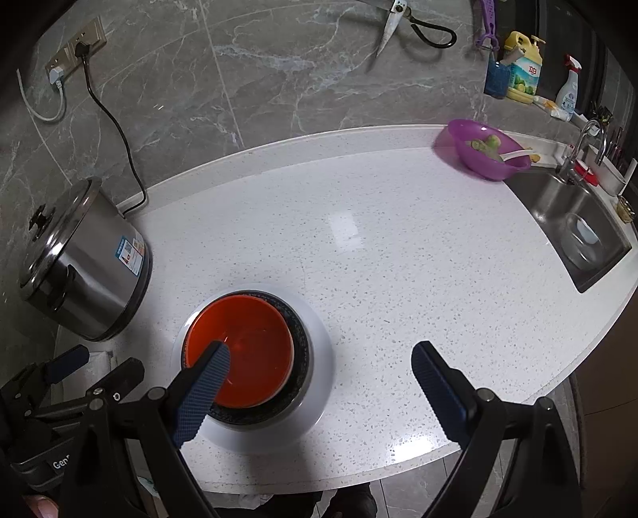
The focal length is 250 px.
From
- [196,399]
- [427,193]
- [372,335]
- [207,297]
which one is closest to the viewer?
[196,399]

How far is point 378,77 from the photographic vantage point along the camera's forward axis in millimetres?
360

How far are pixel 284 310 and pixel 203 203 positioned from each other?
352 mm

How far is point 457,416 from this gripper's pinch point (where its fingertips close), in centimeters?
8.1

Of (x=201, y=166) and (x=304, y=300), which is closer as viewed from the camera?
(x=304, y=300)

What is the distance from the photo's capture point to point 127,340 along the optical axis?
0.303 m

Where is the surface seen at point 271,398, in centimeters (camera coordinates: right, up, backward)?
(-4.3, -11.3, -19.8)

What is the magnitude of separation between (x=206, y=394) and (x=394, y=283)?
272 mm

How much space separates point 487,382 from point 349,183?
0.399 metres

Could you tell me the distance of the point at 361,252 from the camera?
1.143ft

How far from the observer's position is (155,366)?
0.920 ft

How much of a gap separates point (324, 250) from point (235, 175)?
291 mm

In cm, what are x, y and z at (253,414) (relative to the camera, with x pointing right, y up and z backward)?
(-6.2, -13.6, -20.2)

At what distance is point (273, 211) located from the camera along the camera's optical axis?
0.417 m

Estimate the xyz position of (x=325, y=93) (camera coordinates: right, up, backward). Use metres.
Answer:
(0.015, 0.354, -0.381)

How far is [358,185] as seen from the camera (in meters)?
0.433

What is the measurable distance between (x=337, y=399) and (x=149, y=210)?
0.573m

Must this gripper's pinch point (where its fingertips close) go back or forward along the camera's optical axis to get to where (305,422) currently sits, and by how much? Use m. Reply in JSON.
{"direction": "forward", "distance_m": 0.095}

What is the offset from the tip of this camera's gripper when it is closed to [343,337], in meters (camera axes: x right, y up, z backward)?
(0.029, -0.040, -0.156)

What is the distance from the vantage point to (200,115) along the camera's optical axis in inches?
14.08

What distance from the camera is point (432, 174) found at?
0.437m

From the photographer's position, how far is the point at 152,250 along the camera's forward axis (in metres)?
0.407

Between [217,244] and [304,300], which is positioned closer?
[304,300]

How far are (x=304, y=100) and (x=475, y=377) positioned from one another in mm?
537

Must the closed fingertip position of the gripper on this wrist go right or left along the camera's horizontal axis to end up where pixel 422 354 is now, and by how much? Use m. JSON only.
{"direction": "right", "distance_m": 0.047}

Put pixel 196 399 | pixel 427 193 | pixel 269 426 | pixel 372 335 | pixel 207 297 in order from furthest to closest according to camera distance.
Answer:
1. pixel 427 193
2. pixel 207 297
3. pixel 372 335
4. pixel 269 426
5. pixel 196 399
